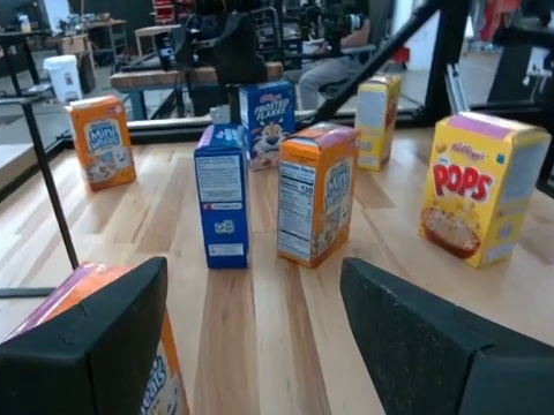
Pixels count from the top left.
The Euclidean distance from the blue cereal box at (221, 160) to the yellow cereal box at (491, 149) measures 9 inches.
Looking through the camera, the yellow cereal box at (491, 149) is about 12 inches away.
At its longest, the blue cereal box at (221, 160) measures roughly 5 inches.
